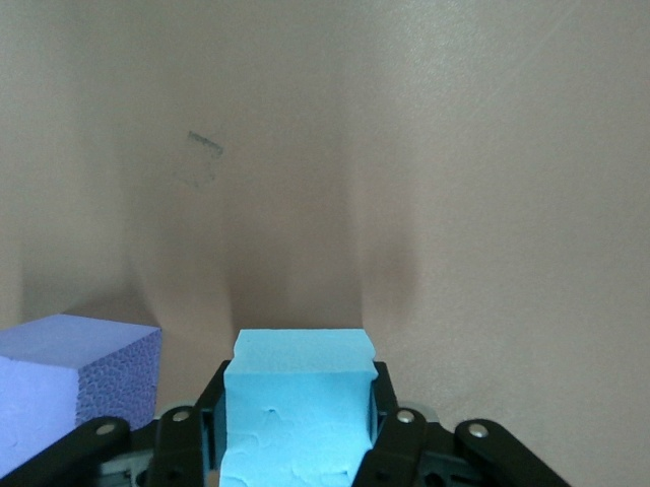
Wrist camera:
Q: How far apart, point to point, are the purple block at x=70, y=380 and the blue block at x=295, y=396?
A: Roughly 87 millimetres.
Q: Is the purple block at x=70, y=380 in excess of 90 millimetres from the lens? (Y/N)
A: Y.
Q: Measure how far the point at x=131, y=390 and the point at x=26, y=283 are from each other.
A: Roughly 90 millimetres.
Q: Is the point at x=237, y=397 farther from the camera than the point at x=26, y=283, or is it the other way around?
A: The point at x=26, y=283.
Q: What's the depth of the blue block at x=295, y=396 in this frame?
A: Roughly 138 millimetres.
Q: Which of these is closer to the viewer: the point at x=271, y=406 or the point at x=362, y=275?
A: The point at x=271, y=406.
Q: How far off is the point at x=555, y=403 from whoever took this picture?
A: Roughly 188 millimetres.
